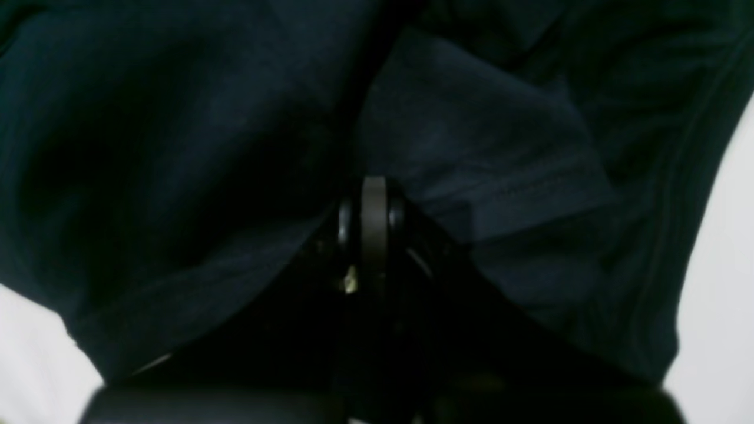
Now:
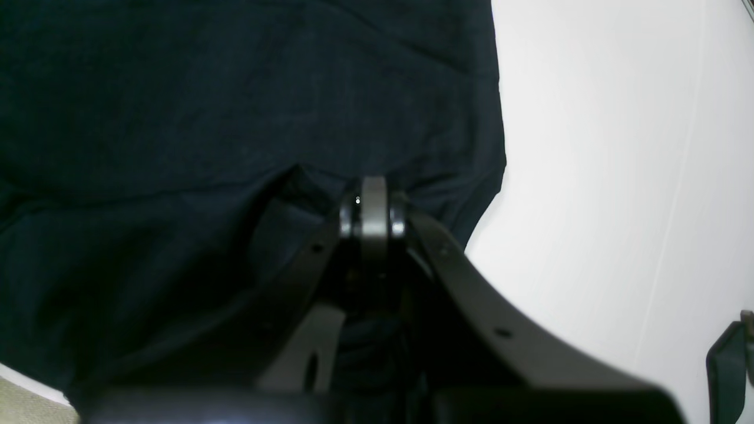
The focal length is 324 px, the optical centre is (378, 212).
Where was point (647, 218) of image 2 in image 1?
out of view
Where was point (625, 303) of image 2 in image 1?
out of view
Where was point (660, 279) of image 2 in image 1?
out of view
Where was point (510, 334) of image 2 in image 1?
on the gripper
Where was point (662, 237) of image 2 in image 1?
out of view
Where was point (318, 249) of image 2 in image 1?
on the gripper
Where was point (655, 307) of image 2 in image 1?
out of view
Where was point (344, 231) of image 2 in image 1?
on the gripper
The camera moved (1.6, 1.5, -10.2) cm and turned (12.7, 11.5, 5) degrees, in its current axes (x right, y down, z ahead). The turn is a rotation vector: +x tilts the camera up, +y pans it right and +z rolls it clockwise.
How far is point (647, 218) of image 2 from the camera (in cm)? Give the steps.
Match in image 1: out of view, so can't triangulate
Estimated depth ≈ 30.9 cm
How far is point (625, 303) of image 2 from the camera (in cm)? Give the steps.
Match in image 1: out of view, so can't triangulate
Estimated depth ≈ 30.0 cm
